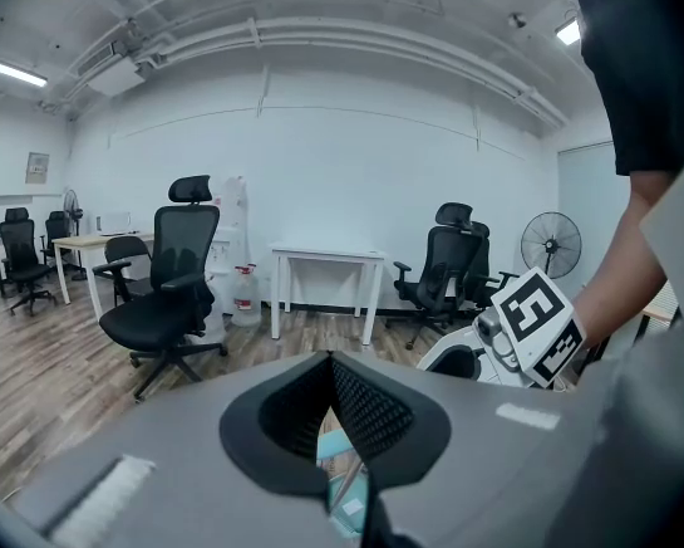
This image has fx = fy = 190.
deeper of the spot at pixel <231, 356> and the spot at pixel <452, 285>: The spot at pixel <452, 285>.
